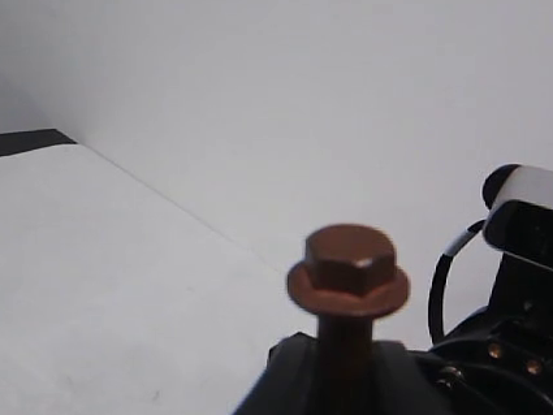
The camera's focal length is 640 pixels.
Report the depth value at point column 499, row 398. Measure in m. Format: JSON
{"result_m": 0.186}
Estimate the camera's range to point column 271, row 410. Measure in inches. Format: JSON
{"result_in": 3.5}
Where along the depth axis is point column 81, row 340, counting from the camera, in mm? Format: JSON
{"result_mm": 546}
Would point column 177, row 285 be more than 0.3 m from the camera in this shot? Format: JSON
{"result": true}
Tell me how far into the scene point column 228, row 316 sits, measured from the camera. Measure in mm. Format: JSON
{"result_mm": 667}
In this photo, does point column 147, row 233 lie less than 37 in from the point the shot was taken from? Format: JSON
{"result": true}
